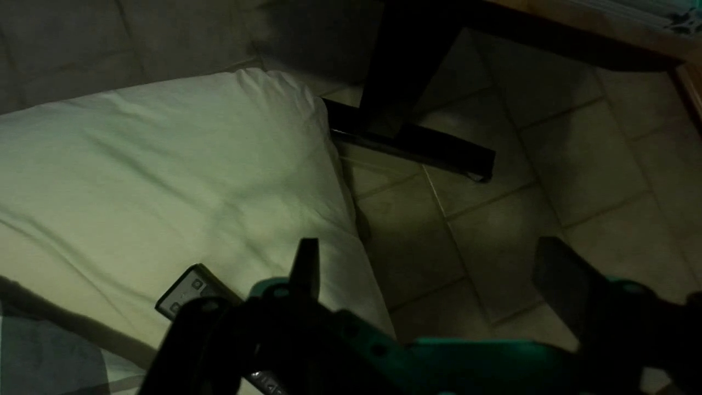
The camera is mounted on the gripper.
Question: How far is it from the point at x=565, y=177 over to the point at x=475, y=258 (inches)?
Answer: 14.2 inches

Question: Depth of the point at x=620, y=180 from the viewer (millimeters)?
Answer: 1172 millimeters

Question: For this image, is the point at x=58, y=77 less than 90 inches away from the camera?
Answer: yes

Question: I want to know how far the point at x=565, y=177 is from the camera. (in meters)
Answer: 1.157 meters

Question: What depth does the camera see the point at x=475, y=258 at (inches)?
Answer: 43.4 inches

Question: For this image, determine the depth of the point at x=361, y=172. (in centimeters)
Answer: 111.2 centimeters

